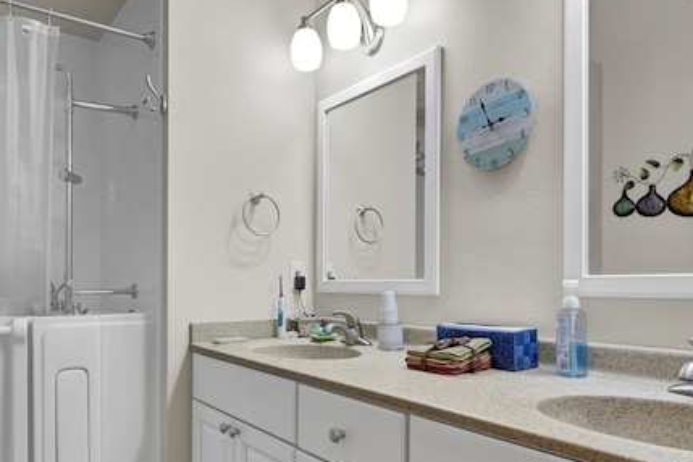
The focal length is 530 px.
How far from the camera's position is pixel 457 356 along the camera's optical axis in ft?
4.13

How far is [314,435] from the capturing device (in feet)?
3.98

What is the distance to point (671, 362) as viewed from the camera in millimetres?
1165

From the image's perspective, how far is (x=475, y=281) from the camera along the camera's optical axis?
1607 mm

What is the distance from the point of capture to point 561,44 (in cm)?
146

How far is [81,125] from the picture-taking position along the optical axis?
264cm

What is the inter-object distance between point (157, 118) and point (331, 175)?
0.70 metres

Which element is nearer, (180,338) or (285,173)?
(180,338)

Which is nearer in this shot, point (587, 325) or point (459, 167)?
point (587, 325)

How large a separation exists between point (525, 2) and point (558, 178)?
0.51m

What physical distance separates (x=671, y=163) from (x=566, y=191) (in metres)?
0.23

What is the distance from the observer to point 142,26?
2.12 m

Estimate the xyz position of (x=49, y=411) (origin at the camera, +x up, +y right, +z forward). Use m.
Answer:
(-0.58, -0.95, 1.60)

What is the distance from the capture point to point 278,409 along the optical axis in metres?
1.35

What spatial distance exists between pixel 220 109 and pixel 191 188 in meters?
0.33

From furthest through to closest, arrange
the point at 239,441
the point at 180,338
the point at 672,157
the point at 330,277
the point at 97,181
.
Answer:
1. the point at 97,181
2. the point at 330,277
3. the point at 180,338
4. the point at 239,441
5. the point at 672,157

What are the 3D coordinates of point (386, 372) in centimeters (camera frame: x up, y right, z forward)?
(-35, 10, 128)

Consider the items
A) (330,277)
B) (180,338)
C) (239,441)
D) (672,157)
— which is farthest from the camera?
(330,277)

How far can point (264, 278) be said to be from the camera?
6.80 feet

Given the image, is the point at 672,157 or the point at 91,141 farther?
the point at 91,141

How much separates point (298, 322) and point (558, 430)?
4.61ft

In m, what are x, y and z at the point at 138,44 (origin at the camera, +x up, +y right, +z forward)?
(0.75, -0.85, 2.17)

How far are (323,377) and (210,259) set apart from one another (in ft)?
2.91
